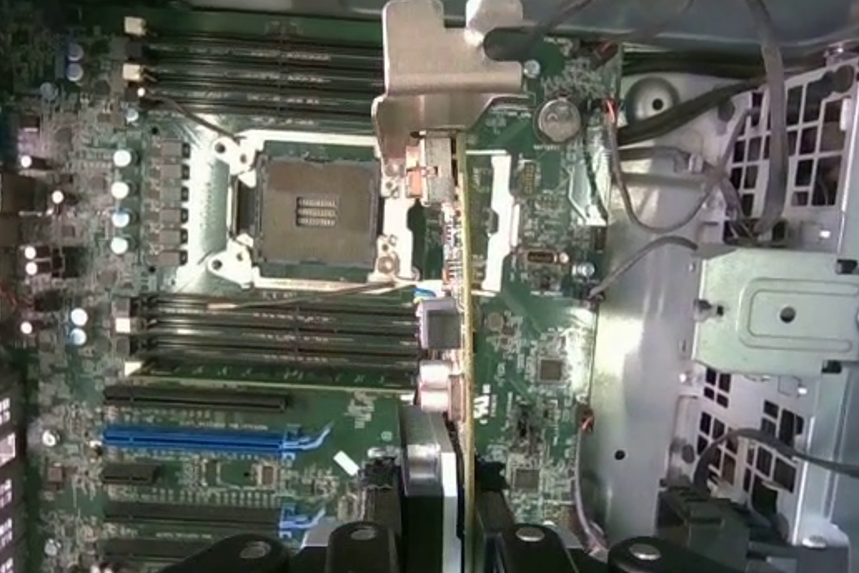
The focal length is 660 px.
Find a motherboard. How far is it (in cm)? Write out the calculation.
Position in the image: (197, 302)
Endpoints: (17, 311), (594, 326)
Apparent size = sqrt((594 - 17)^2 + (326 - 311)^2) = 577 px
Physical size: about 28.3 cm
Distance = focal length * physical size / apparent size = 660 * 28.3 / 577 = 32.4 cm
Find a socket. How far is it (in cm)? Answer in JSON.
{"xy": [310, 210], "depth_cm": 31.6}
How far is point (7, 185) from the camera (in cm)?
29.0
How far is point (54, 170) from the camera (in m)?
0.312
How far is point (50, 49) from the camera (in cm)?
30.5
